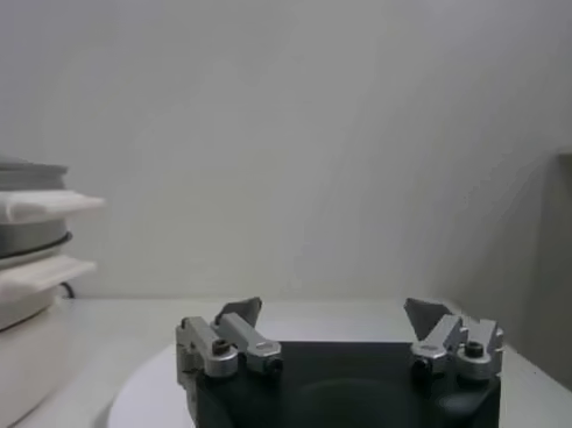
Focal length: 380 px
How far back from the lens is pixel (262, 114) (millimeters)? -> 648
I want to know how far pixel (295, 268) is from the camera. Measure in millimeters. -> 676
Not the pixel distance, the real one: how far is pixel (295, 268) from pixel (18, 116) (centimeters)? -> 51.3
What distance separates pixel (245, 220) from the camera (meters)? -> 0.665
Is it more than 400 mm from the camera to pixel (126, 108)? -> Yes
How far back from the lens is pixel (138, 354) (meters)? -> 0.467
